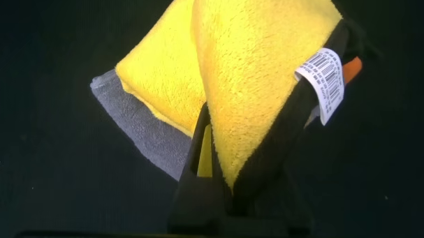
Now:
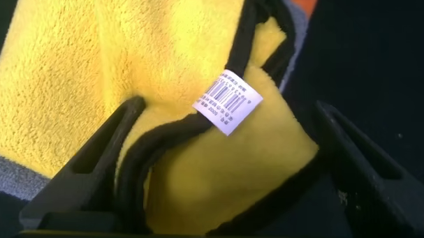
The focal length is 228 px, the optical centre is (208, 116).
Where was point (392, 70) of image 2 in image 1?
[398, 148]
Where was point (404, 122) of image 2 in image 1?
[394, 192]
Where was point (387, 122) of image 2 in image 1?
[379, 186]
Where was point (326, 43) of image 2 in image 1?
[352, 107]
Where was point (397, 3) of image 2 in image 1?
[422, 98]
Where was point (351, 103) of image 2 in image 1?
[354, 159]
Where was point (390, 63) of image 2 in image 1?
[399, 141]
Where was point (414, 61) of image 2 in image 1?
[420, 148]
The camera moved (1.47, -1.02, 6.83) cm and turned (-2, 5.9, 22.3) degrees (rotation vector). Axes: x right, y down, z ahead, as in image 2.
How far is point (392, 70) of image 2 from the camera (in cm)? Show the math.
Match in image 1: (398, 148)
Lens distortion: small
Corrected for the turn = (398, 148) rotated by (2, -5.9, -22.3) degrees = (359, 73)
Parallax in x = 359 - 392 = -33 px
Pixels from centre = 359 - 208 = 151 px
Depth = (focal length * move right - pixels from centre * move ahead) / parallax = (228 * 1.47 - 151 * 6.83) / (-33) = (335.16 - 1031.33) / (-33) = -696.17 / (-33) = 21.1 cm
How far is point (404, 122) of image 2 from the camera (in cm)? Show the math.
Match in image 1: (394, 192)
Lens distortion: small
Corrected for the turn = (394, 192) rotated by (2, -5.9, -22.3) degrees = (369, 113)
Parallax in x = 369 - 404 = -35 px
Pixels from centre = 369 - 208 = 161 px
Depth = (focal length * move right - pixels from centre * move ahead) / parallax = (228 * 1.47 - 161 * 6.83) / (-35) = (335.16 - 1099.63) / (-35) = -764.47 / (-35) = 21.8 cm
